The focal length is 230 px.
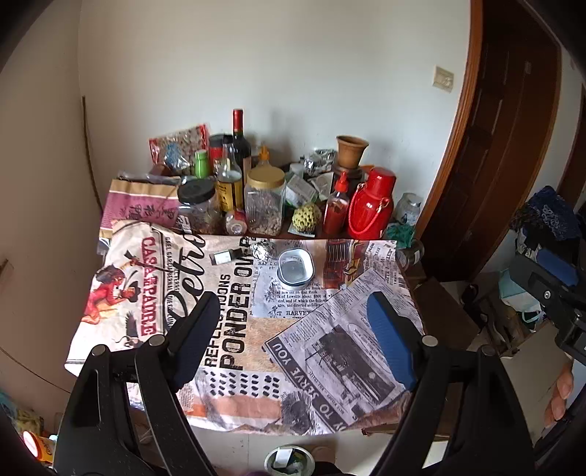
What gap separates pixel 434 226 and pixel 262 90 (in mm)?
1819

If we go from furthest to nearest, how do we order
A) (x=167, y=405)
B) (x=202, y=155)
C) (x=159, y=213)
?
(x=202, y=155)
(x=159, y=213)
(x=167, y=405)

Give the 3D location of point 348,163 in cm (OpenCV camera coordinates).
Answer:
(14.2, -18.5, 54.6)

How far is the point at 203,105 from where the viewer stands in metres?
0.623

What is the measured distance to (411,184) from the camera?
0.852 meters

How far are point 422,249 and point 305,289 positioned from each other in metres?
0.650

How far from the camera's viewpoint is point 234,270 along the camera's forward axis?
1.609ft

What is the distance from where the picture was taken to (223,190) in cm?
56.8

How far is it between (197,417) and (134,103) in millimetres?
944

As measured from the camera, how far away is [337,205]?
1.808 feet

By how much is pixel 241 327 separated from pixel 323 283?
197 mm

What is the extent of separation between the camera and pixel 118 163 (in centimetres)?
70.6

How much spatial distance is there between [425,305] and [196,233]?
836mm

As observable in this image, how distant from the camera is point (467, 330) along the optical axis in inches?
25.42

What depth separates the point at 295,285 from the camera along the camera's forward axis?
0.443 metres

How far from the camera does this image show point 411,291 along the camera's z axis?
0.468m

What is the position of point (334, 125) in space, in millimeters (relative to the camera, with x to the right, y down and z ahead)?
(140, -379, 698)

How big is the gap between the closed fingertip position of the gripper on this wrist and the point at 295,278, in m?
0.318

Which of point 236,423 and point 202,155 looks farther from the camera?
point 202,155

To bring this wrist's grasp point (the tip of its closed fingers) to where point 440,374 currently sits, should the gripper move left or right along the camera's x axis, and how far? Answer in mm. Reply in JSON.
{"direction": "right", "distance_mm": 51}

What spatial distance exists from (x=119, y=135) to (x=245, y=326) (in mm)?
864

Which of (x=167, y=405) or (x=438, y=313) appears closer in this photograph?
(x=167, y=405)

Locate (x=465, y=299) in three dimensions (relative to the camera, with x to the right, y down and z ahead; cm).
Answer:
(125.0, 46.1, 123.5)

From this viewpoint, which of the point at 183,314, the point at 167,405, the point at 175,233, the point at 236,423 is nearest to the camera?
the point at 167,405

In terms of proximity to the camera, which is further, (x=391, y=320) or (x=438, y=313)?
(x=438, y=313)

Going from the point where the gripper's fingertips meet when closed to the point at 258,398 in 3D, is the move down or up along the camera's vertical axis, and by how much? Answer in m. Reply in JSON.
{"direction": "down", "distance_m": 0.227}

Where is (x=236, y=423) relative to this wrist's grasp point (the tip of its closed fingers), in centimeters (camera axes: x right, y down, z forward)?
(-8.9, 25.9, 12.3)
